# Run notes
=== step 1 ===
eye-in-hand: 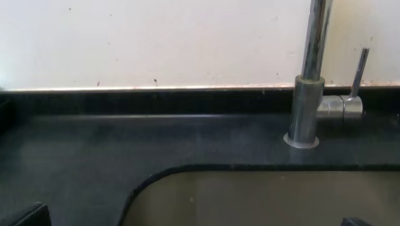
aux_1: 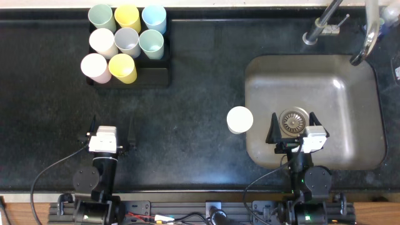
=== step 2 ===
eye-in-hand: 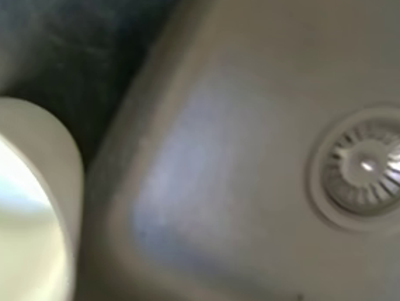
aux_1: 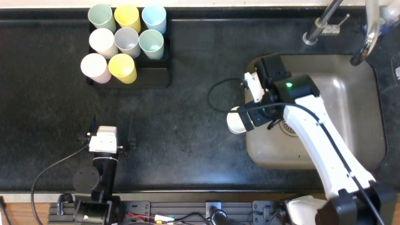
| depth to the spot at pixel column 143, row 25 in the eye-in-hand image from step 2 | 16.3 cm |
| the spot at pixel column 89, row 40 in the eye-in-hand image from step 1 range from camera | 47.3 cm |
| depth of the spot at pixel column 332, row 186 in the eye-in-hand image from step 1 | 36.2 cm |
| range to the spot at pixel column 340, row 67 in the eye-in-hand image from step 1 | 48.2 cm |
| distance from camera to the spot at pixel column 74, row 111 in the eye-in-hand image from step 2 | 16.5 cm |
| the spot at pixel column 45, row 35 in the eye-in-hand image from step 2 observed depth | 15.9 cm |
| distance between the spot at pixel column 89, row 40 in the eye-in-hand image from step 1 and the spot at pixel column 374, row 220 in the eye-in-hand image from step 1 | 47.3 cm |
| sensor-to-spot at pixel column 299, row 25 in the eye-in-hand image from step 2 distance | 17.1 cm |
